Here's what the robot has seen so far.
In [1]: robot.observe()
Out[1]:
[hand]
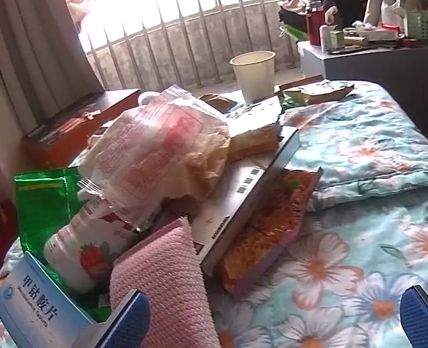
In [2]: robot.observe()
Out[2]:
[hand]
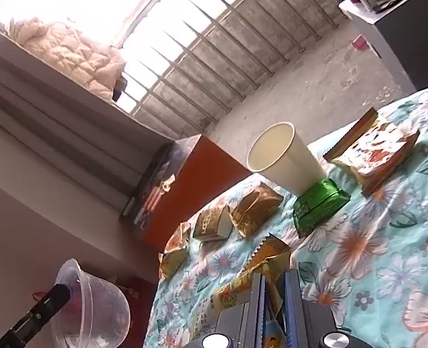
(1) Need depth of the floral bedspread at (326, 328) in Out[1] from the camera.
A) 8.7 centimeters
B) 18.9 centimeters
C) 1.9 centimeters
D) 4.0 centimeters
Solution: B
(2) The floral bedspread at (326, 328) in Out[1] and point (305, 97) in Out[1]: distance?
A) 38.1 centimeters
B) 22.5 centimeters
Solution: A
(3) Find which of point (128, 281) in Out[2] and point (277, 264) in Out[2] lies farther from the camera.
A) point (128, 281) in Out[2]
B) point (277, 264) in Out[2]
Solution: A
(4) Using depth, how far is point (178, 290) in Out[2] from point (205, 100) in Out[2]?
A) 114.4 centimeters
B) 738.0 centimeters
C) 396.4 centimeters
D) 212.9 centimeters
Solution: D
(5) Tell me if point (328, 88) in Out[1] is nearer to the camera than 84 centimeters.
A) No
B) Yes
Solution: B
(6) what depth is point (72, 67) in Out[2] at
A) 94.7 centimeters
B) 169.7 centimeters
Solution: B
